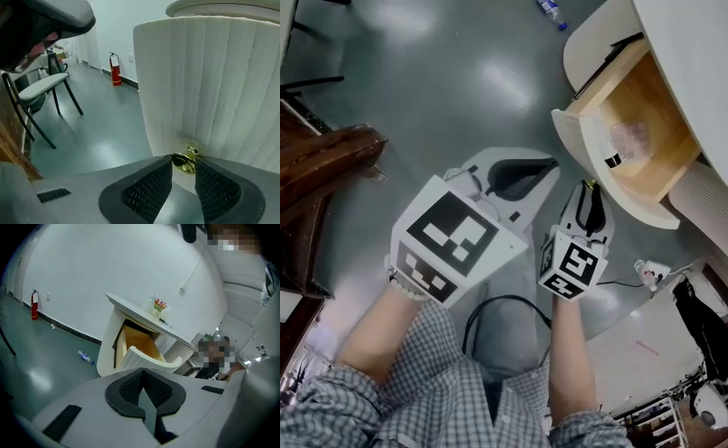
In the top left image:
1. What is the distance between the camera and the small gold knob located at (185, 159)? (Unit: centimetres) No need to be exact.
Depth: 11 cm.
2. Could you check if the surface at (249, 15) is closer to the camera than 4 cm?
no
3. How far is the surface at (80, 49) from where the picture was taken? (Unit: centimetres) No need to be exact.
355 cm.
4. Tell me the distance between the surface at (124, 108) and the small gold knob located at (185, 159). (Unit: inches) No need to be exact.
Around 48 in.
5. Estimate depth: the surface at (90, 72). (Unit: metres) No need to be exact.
It's roughly 2.73 m from the lens.
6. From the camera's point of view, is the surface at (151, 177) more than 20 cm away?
no
